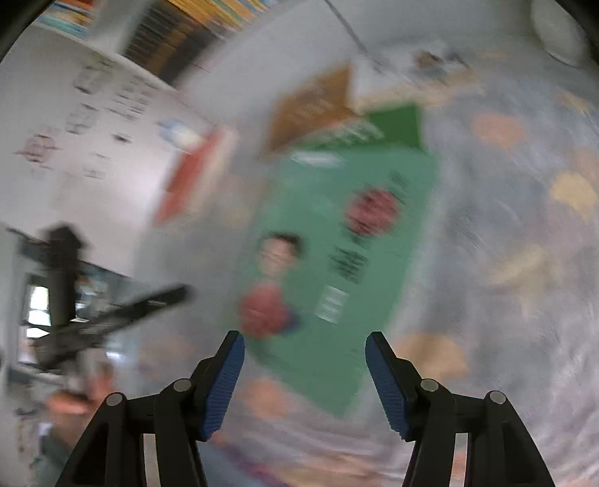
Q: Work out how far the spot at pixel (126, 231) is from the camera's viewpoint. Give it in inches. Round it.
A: 52 inches
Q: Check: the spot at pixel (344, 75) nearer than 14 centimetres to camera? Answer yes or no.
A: no
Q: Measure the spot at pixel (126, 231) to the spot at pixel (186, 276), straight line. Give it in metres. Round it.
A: 1.38 metres
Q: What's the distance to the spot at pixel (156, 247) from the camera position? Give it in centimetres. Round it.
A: 48 centimetres
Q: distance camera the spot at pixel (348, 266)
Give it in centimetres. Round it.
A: 18 centimetres
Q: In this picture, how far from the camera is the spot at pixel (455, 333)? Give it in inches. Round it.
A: 5 inches
